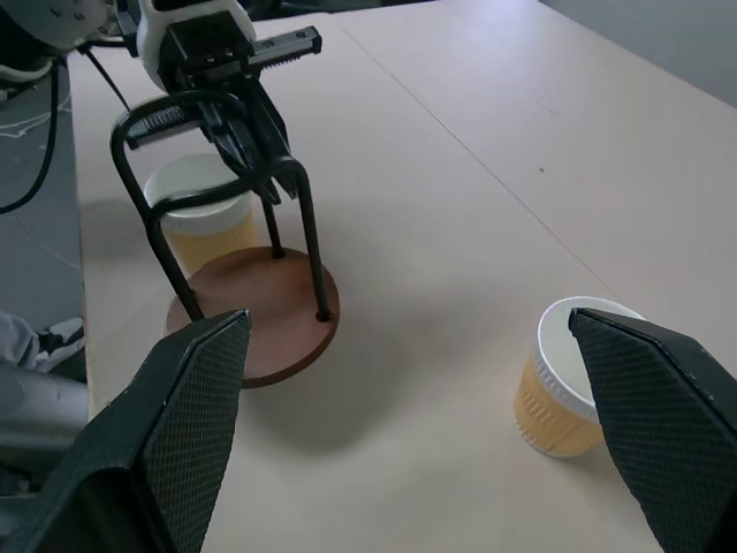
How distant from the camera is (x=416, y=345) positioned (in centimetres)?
33.7

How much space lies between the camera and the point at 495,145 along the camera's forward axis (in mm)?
521

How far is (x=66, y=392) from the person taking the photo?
1.544 feet

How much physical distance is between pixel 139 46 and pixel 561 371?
275mm

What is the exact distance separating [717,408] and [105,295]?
0.386 meters

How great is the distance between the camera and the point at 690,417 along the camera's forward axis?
0.215 ft

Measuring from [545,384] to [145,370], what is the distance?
0.224 m

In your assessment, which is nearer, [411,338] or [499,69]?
[411,338]

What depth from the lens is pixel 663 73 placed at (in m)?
0.686

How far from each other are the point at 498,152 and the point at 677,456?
0.486m

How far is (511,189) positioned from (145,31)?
0.362 meters

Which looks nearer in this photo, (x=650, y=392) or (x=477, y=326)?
(x=650, y=392)

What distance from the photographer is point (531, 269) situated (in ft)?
1.300

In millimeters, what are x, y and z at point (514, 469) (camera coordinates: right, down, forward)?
(94, 121, 282)

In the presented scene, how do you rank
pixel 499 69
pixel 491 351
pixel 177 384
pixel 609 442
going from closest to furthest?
pixel 177 384, pixel 609 442, pixel 491 351, pixel 499 69

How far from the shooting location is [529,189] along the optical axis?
470mm

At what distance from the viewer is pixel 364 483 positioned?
271 mm

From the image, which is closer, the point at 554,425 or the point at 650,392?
the point at 650,392

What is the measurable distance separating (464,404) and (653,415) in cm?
24.4

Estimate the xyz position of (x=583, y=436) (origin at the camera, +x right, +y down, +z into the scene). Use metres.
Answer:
(0.125, 0.090, 0.255)

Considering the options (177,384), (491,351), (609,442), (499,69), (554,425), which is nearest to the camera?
(177,384)

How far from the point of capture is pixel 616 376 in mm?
85

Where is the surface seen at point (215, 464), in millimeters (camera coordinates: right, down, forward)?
(-26, 33, 79)
